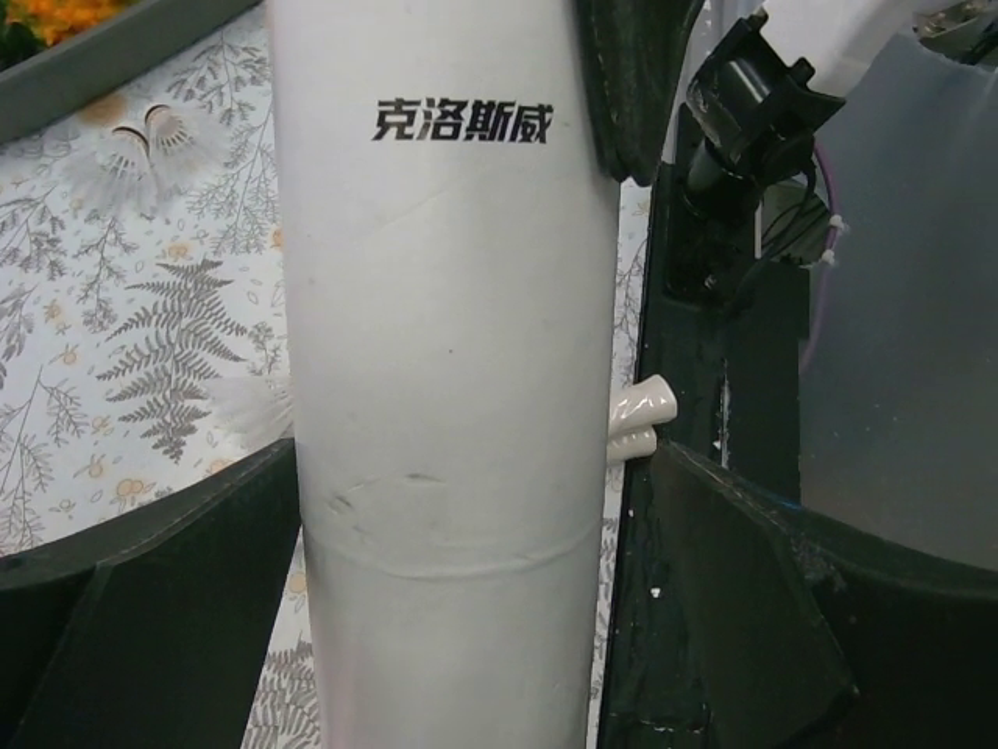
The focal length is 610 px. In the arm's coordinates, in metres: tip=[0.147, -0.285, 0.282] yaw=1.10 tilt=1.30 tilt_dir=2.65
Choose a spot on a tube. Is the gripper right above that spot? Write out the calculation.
Tube: at (452, 241)
Where the gripper would land: (481, 454)
Error right in the image ~ -0.008 m
Error up in the image ~ 0.009 m
Image right, in the arm's axes = (cos(yaw), sin(yaw)) = (cos(1.10), sin(1.10)) = (0.454, 0.891)
Image up, in the arm's axes = (-sin(yaw), cos(yaw)) = (-0.891, 0.454)
Move = error right * image right + error up * image up = -0.008 * (0.454, 0.891) + 0.009 * (-0.891, 0.454) = (-0.012, -0.003) m
Goal = tip + move = (0.147, -0.285) + (-0.012, -0.003) = (0.135, -0.288) m
Length of the move = sqrt((-0.012)**2 + (-0.003)**2) = 0.012 m
Lined up (within 0.02 m)? 0.012 < 0.02, so yes
